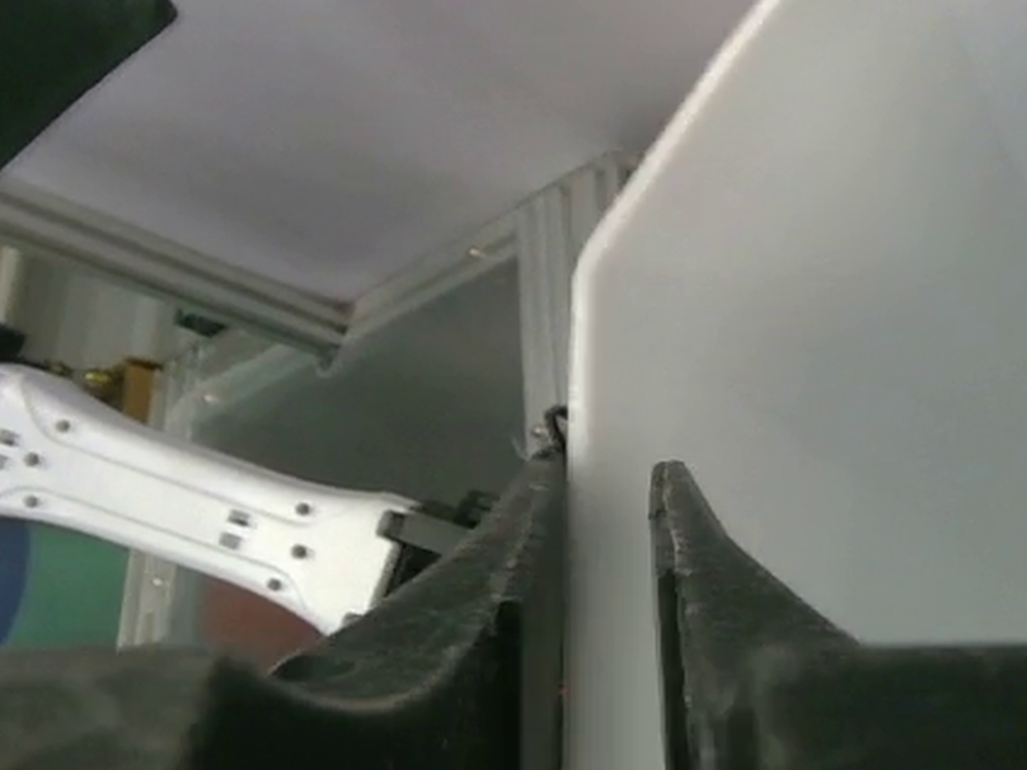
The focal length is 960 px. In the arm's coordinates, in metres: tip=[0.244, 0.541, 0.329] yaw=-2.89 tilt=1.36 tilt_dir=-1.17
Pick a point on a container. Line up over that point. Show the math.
Container: pixel (960, 251)
Spot straight below the gripper: (616, 476)
Error right in the image ≈ 0.034 m
Error up in the image ≈ 0.072 m
Image right, in the arm's axes = (cos(yaw), sin(yaw)) = (cos(-2.89), sin(-2.89)) = (-0.969, -0.249)
Image up, in the arm's axes = (-sin(yaw), cos(yaw)) = (0.249, -0.969)
Move = error right × image right + error up × image up = 0.034 × (-0.969, -0.249) + 0.072 × (0.249, -0.969) = (-0.015, -0.078) m
Target = tip + move = (0.244, 0.541) + (-0.015, -0.078) = (0.229, 0.463) m
Distance to move = √((-0.015)² + (-0.078)²) = 0.079 m
Lined up already (within 0.02 m)? 0.079 ≥ 0.02, so no
